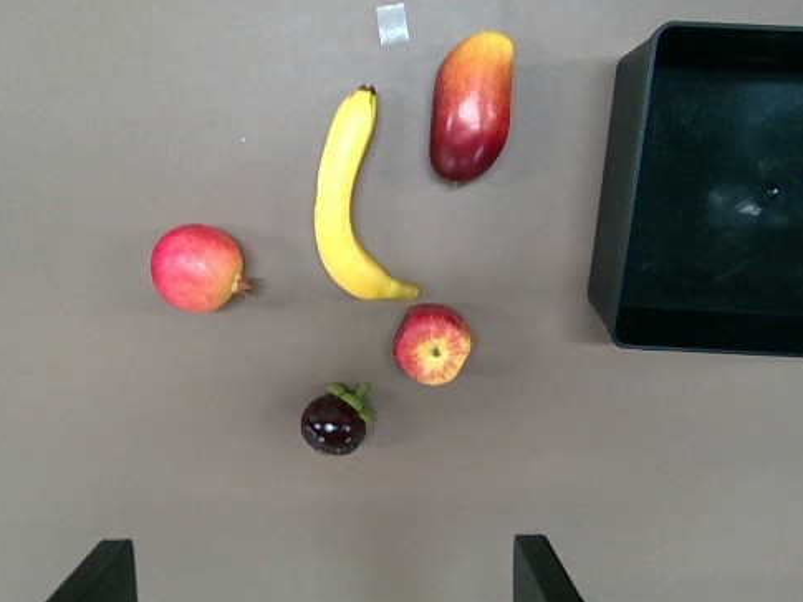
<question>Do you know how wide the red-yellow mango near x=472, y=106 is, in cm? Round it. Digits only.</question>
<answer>6</answer>
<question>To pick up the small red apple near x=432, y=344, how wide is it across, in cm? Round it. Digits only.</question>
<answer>6</answer>
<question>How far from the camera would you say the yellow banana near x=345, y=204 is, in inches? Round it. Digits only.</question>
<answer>22</answer>
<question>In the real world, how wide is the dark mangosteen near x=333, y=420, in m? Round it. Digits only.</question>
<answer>0.06</answer>
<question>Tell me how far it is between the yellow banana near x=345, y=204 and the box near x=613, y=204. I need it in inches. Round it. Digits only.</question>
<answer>9</answer>
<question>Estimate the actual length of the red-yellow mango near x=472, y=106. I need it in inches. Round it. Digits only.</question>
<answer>5</answer>
